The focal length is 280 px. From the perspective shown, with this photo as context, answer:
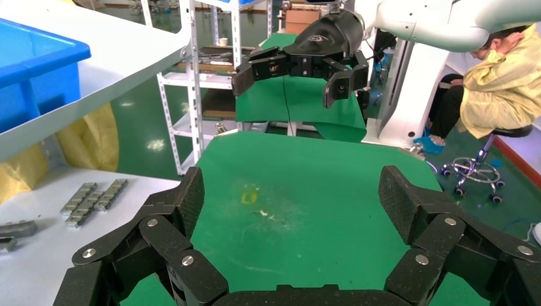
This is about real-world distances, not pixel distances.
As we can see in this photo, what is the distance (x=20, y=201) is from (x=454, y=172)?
2.38 m

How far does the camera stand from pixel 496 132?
157.3 cm

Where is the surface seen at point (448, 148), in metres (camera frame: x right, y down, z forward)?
(1.464, -0.068, 2.270)

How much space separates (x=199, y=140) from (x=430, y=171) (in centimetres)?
59.2

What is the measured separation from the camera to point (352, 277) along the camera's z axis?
443mm

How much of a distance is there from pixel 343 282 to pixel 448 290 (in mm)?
163

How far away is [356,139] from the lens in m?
1.34

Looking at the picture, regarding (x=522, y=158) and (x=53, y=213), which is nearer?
(x=53, y=213)

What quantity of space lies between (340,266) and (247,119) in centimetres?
104.4

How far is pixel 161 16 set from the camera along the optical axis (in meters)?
3.89

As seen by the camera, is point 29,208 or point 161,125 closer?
point 29,208

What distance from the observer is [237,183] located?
2.050 feet

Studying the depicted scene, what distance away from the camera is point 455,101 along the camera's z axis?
5.216 feet

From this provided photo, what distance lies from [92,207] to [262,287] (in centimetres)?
52.2

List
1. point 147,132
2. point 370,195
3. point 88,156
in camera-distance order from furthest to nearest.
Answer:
point 147,132 → point 88,156 → point 370,195

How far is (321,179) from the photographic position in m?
0.65

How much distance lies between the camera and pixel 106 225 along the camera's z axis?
2.176ft

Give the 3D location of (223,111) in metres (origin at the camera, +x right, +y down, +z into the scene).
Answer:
(-0.319, -0.300, 1.865)

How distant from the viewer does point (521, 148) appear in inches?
82.32

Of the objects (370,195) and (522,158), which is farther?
(522,158)

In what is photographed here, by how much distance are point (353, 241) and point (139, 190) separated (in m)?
0.58

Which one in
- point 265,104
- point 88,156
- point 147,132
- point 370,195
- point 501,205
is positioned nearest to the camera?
point 370,195

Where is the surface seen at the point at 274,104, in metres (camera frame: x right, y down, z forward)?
(0.017, -0.252, 1.342)
